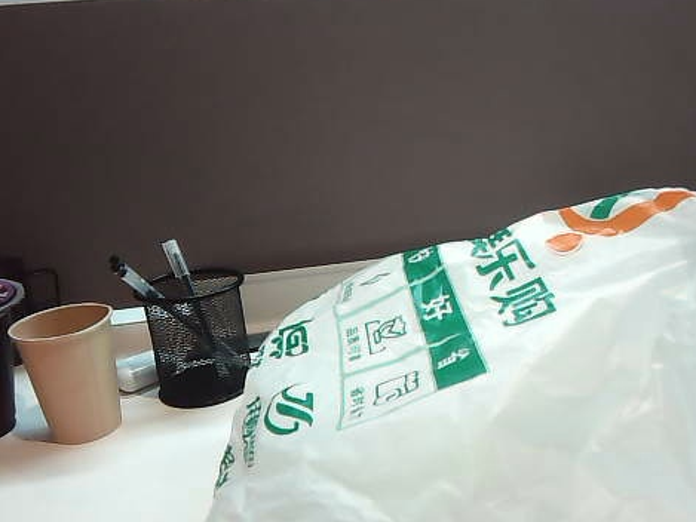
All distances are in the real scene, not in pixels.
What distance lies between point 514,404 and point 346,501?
72 millimetres

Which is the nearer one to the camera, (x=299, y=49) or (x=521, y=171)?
(x=299, y=49)

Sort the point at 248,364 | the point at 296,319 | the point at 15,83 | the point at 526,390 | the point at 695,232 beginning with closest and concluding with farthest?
the point at 526,390
the point at 695,232
the point at 296,319
the point at 248,364
the point at 15,83

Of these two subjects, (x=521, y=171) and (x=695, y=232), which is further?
(x=521, y=171)

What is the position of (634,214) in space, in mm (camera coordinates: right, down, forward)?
(132, -22, 305)

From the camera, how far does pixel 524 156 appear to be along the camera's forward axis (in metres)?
0.776

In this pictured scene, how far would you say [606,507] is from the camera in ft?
0.857

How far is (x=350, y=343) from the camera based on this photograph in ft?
1.108

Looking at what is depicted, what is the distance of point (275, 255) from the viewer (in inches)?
30.51

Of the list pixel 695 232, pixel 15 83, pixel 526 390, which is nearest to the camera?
pixel 526 390

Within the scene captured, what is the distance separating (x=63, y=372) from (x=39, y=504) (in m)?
0.095

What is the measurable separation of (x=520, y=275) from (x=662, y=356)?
0.081 metres

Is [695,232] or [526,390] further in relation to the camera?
[695,232]

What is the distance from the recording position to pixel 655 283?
27.1cm

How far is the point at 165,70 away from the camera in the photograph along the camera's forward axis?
70.8cm

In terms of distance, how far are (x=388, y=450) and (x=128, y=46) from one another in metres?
0.579

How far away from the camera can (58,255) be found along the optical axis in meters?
0.747

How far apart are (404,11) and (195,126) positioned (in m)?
0.251

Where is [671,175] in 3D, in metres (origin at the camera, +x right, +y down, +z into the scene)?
(0.394, -0.104, 0.805)

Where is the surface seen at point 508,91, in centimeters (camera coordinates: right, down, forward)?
(17.9, -19.0, 75.3)

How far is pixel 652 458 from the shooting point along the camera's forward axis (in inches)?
10.03

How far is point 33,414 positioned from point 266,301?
25.5 cm

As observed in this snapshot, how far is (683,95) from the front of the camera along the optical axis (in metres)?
0.778
